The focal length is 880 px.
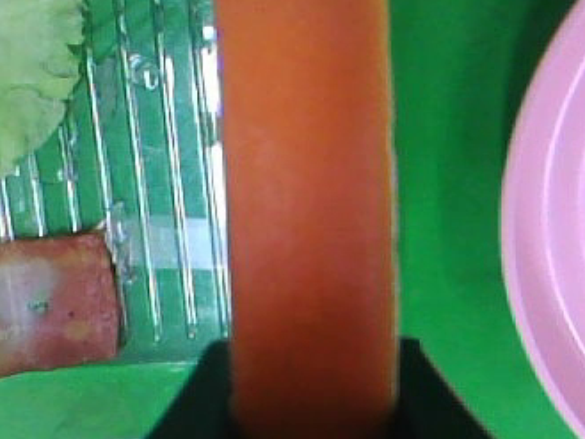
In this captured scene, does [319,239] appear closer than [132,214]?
Yes

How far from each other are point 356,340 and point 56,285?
0.203 metres

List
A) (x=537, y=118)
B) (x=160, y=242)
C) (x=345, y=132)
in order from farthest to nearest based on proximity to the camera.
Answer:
(x=160, y=242)
(x=537, y=118)
(x=345, y=132)

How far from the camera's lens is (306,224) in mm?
88

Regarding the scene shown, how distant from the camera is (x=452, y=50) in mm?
254

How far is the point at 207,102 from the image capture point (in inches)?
10.35

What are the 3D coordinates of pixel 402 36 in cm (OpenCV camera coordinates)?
(3.2, -5.4, 25.4)

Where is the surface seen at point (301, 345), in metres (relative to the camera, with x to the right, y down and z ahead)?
(0.001, 0.013, 0.091)

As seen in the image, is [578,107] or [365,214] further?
[578,107]

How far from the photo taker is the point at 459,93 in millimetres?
257

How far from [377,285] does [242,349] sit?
15 millimetres

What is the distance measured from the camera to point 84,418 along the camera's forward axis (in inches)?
10.31

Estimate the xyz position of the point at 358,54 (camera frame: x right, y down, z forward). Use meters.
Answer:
(0.007, -0.017, 0.088)

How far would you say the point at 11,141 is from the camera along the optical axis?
26.5 cm

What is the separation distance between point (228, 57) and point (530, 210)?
175 millimetres

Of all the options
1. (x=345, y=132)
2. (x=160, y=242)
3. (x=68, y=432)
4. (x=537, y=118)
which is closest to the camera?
(x=345, y=132)

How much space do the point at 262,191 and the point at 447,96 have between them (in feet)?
0.591

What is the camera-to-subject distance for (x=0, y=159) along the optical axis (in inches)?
10.39

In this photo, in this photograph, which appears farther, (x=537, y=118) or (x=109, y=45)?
(x=109, y=45)

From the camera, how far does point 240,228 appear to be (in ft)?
0.288

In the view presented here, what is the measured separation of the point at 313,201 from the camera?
8.8 cm

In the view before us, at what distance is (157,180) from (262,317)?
186 mm

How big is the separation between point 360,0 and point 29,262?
212mm
